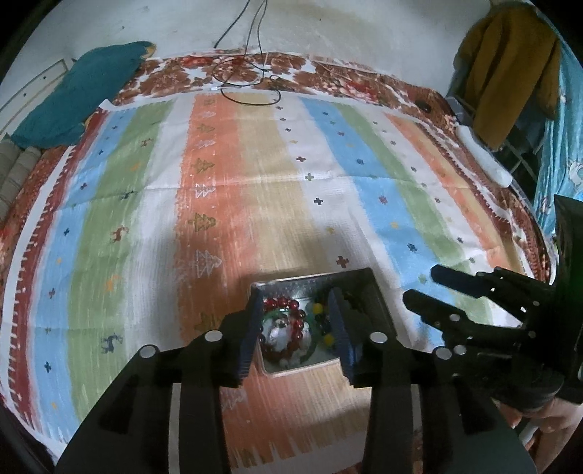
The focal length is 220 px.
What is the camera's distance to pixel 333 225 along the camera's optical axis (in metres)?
0.354

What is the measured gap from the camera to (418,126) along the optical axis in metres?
0.748

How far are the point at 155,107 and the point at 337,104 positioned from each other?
573 mm

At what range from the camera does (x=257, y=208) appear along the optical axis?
34.1cm

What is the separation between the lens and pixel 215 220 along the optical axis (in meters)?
0.310

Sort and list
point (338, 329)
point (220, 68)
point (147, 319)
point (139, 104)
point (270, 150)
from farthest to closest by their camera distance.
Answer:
point (220, 68) > point (139, 104) > point (270, 150) > point (147, 319) > point (338, 329)

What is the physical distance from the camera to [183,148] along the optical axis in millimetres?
381

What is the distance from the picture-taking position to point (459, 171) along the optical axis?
62.7 centimetres

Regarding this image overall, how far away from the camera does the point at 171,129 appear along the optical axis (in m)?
0.408

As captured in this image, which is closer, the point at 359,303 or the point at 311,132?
the point at 359,303

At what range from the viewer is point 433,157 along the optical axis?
617mm

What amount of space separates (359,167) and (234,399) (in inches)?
18.46

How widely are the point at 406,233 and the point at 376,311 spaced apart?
0.206 metres

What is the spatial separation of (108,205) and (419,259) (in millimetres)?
549

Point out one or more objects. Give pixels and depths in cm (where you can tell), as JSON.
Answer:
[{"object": "striped bedsheet", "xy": [255, 190], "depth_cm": 36.1}, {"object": "red bead bracelet", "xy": [281, 303]}]

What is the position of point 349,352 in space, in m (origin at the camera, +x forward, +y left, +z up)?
(0.071, -0.019, -0.040)

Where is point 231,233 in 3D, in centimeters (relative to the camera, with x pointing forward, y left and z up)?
(30.4, 8.8, 1.0)

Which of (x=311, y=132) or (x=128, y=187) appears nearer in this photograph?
(x=128, y=187)
